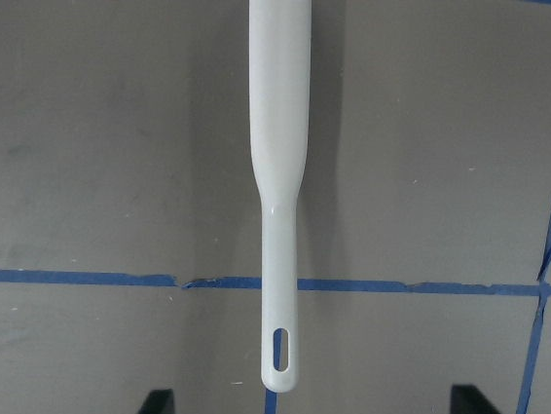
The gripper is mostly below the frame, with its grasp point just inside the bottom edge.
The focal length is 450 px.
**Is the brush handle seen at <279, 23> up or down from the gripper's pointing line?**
Move the gripper up.

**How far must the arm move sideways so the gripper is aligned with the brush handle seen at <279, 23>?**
Best guess: 1.0 centimetres to the left.

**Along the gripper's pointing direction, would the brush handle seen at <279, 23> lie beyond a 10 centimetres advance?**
Yes.

